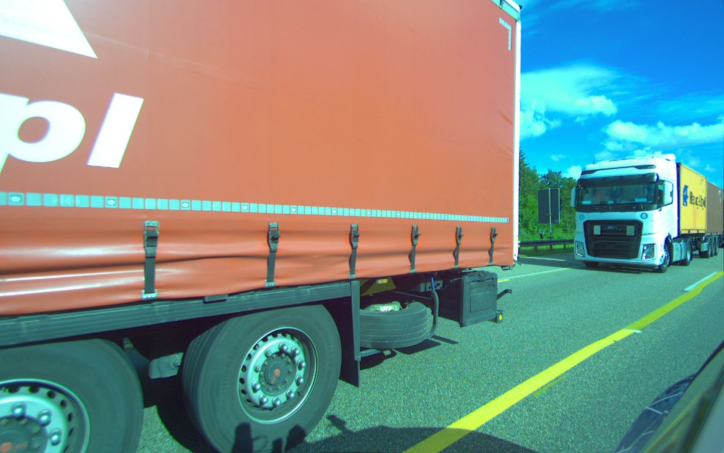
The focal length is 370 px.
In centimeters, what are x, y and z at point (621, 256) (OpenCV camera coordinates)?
(879, 110, 1243)

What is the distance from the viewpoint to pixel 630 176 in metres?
12.4

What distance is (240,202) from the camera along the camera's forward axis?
2.14 m

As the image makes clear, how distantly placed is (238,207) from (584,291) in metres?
8.64

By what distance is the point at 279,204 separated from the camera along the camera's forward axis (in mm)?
2312

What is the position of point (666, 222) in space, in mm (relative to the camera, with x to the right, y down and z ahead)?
(9912, 25, 12004)

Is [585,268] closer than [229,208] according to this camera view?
No

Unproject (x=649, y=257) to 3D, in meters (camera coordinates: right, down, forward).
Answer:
(9.31, 1.08, 11.92)

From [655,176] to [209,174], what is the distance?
1423 centimetres

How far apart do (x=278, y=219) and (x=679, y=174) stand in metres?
15.8

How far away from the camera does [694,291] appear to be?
336 inches

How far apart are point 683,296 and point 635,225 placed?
16.4 feet

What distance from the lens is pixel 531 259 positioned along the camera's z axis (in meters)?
16.2

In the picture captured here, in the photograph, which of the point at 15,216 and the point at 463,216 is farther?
the point at 463,216

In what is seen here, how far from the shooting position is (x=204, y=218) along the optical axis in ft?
7.84

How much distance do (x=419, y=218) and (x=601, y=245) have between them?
12328 millimetres

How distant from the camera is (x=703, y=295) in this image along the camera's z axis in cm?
800

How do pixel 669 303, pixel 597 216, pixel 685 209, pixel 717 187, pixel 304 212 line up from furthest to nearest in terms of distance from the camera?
pixel 717 187 → pixel 685 209 → pixel 597 216 → pixel 669 303 → pixel 304 212

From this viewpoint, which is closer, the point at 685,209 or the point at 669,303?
the point at 669,303

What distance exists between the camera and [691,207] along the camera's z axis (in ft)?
48.6

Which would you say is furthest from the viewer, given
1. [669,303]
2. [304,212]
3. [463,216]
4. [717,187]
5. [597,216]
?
[717,187]

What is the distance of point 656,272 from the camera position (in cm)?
1194

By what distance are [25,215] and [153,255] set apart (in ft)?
2.26
